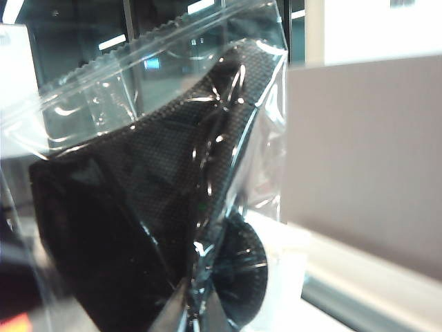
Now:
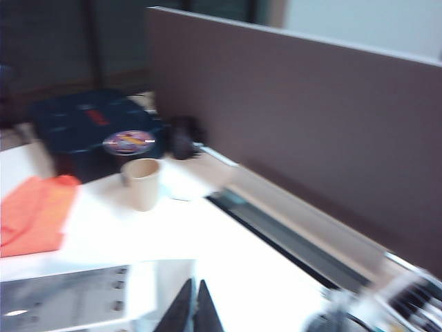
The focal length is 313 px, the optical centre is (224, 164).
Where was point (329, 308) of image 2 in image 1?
out of view
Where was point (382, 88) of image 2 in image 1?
out of view
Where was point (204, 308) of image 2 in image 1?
on the gripper
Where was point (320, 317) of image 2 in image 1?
out of view
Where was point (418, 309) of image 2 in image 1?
out of view
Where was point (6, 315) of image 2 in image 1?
out of view
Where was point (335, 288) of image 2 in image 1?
out of view
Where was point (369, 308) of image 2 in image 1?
out of view
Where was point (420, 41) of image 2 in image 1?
out of view
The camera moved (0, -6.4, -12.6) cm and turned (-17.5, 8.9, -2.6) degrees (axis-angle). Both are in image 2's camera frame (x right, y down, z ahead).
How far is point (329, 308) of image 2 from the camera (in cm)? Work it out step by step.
Same point in image 1: out of view, so can't triangulate
Depth: about 36.7 cm
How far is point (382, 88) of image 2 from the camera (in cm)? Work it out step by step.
Same point in image 1: out of view, so can't triangulate
Depth: about 46.3 cm
